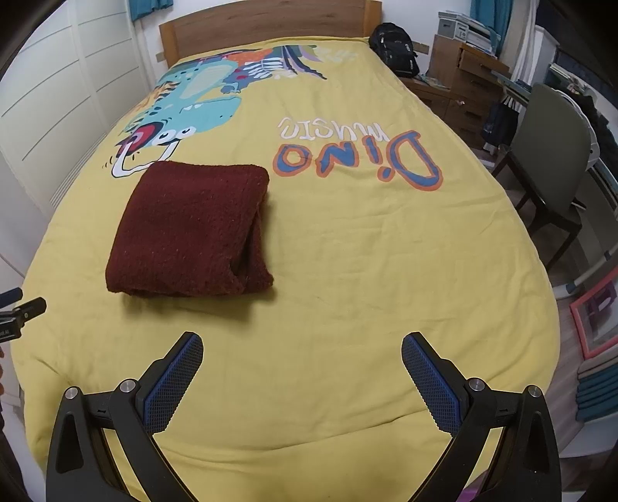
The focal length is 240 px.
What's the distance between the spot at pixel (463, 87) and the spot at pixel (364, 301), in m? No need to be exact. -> 1.79 meters.
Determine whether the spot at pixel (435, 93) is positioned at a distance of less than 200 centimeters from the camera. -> Yes.
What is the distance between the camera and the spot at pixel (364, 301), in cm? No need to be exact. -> 31 centimeters.
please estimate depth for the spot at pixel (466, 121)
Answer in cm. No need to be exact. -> 128 centimeters.
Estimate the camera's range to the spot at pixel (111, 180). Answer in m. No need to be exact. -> 0.48 meters.
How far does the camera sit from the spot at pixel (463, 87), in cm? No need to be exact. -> 104 centimeters.
